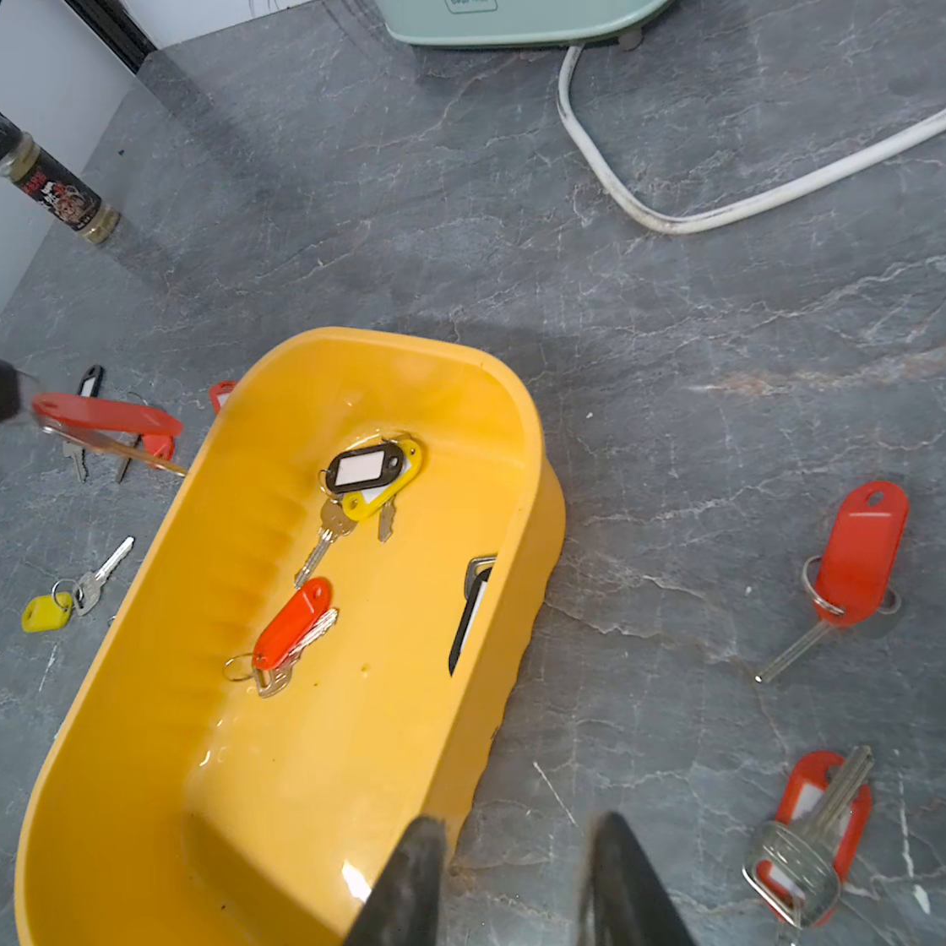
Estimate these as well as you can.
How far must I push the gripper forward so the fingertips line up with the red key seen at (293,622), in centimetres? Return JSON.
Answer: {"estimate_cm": 16.1}
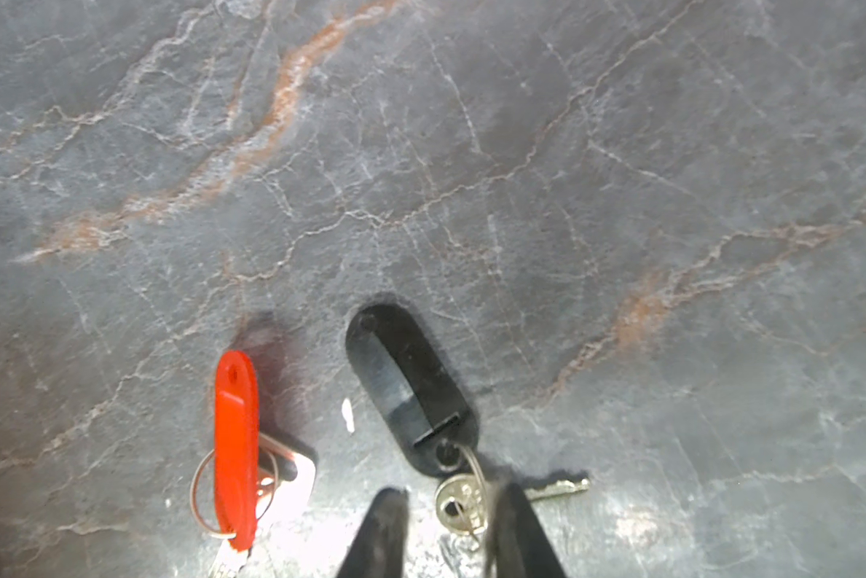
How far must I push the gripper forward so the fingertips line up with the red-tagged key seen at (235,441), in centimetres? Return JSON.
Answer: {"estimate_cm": 2.9}
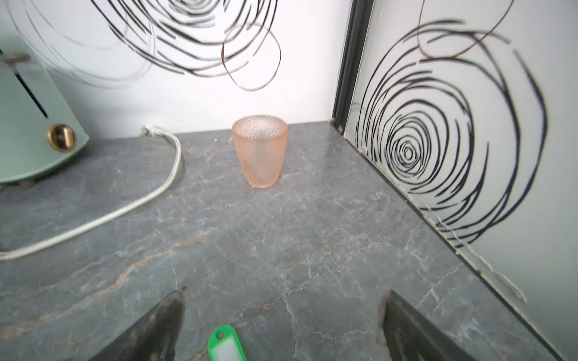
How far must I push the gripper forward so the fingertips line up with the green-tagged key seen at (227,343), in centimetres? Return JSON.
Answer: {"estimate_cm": 2.4}
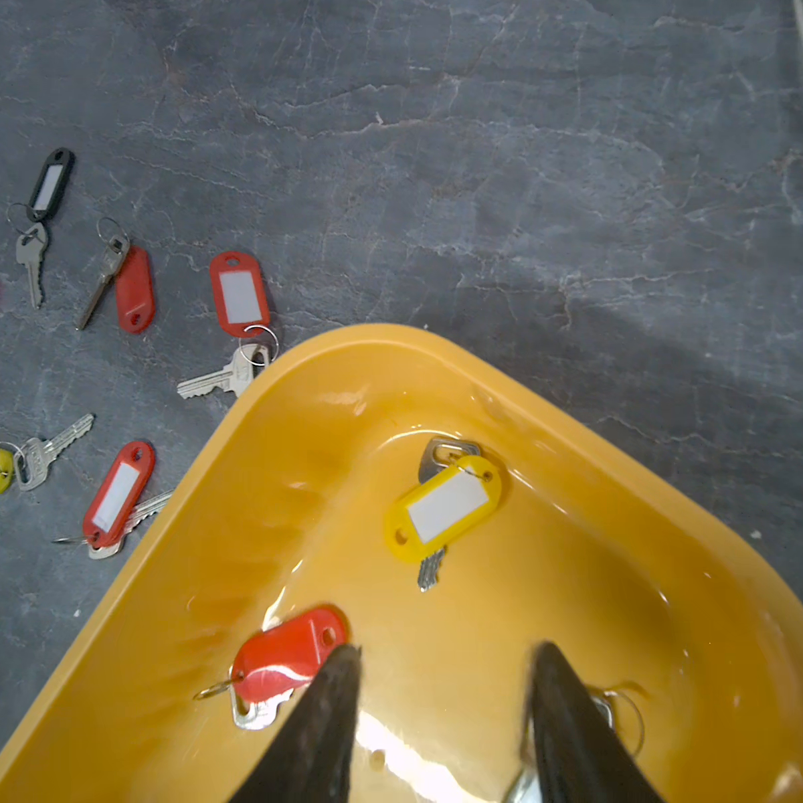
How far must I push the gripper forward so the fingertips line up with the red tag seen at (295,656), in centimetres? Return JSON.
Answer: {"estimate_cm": 4.9}
